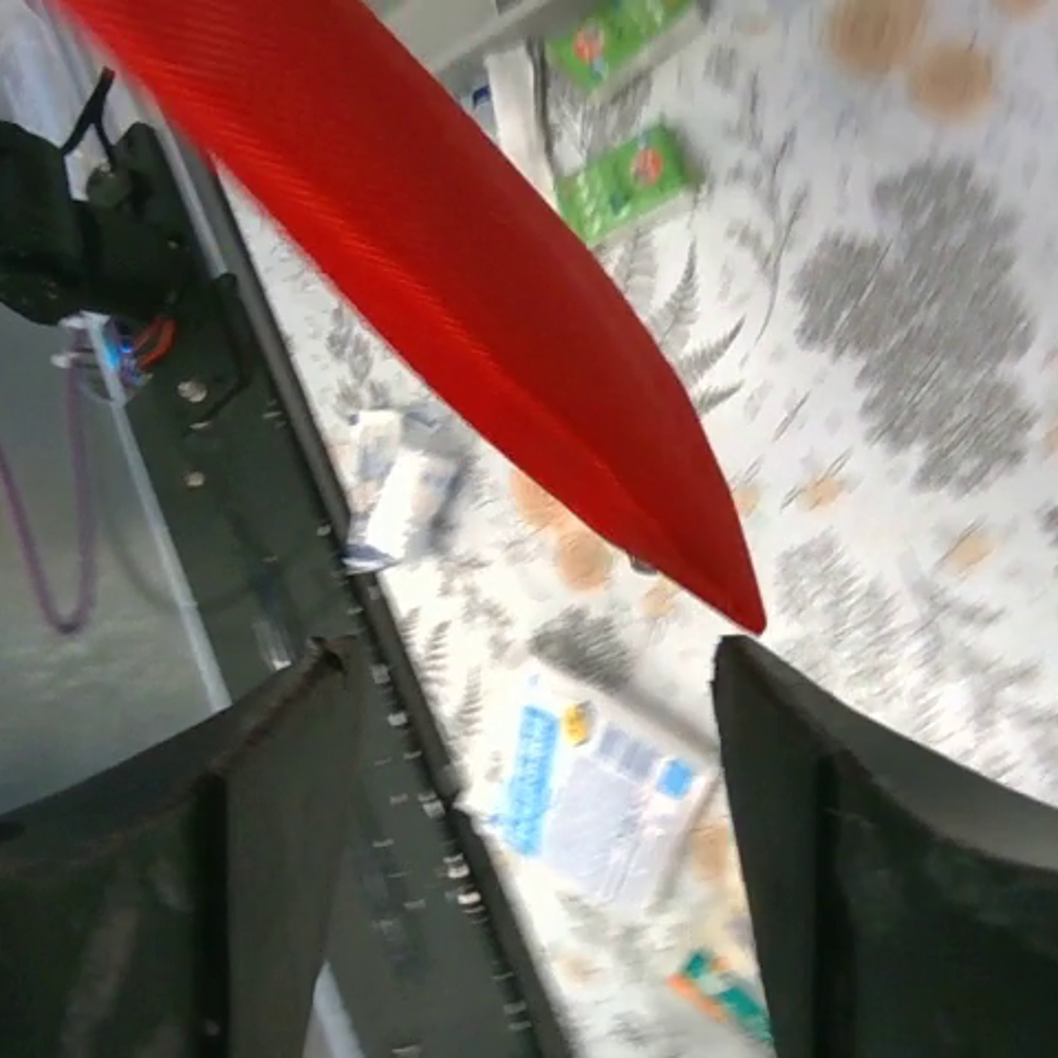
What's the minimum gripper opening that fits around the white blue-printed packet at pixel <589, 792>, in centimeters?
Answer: 11 cm
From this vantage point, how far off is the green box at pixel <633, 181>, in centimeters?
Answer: 42 cm
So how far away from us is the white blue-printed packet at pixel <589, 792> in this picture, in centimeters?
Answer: 43 cm
